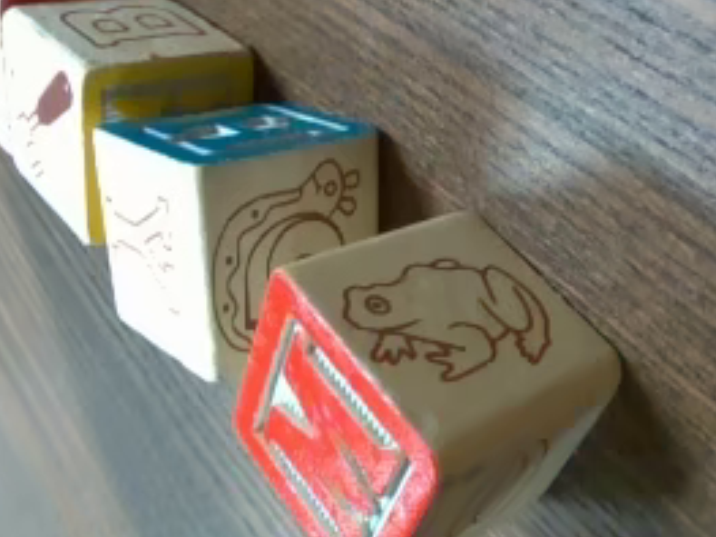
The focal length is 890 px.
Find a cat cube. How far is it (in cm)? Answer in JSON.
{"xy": [118, 58], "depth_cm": 13.1}
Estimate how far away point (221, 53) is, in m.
0.139
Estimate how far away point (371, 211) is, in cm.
12.7
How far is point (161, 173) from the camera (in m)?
0.113
